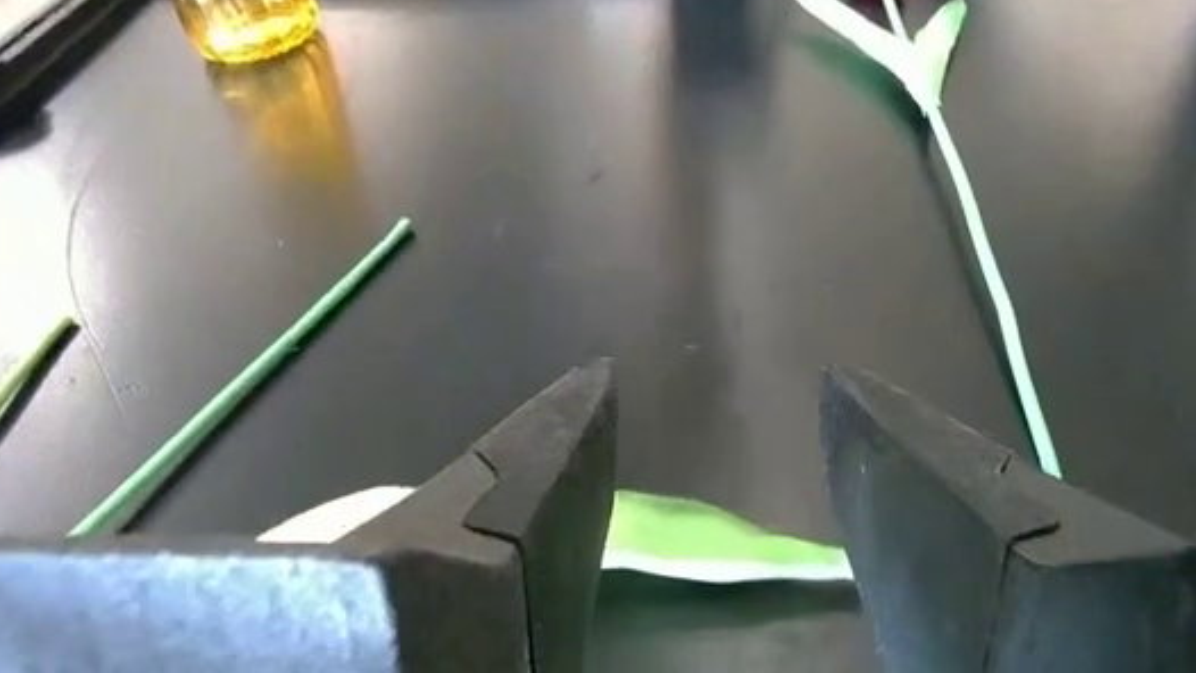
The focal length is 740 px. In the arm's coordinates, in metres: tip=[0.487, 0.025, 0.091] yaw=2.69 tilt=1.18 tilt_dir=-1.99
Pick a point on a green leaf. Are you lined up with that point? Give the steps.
Green leaf: pixel (701, 535)
Where the gripper would land if lowered vertically: (730, 647)
Gap right in the image ≈ -0.006 m
Gap up in the image ≈ 0.016 m
Image right, in the arm's axes = (cos(yaw), sin(yaw)) = (cos(2.69), sin(2.69)) = (-0.900, 0.436)
Image up, in the arm's axes = (-sin(yaw), cos(yaw)) = (-0.436, -0.900)
Move = gap right × image right + gap up × image up = -0.006 × (-0.900, 0.436) + 0.016 × (-0.436, -0.900) = (-0.002, -0.017) m
Goal = tip + move = (0.487, 0.025) + (-0.002, -0.017) = (0.485, 0.008) m
Distance to move = √((-0.002)² + (-0.017)²) = 0.017 m
Lined up (within 0.02 m)? 0.017 < 0.02, so yes
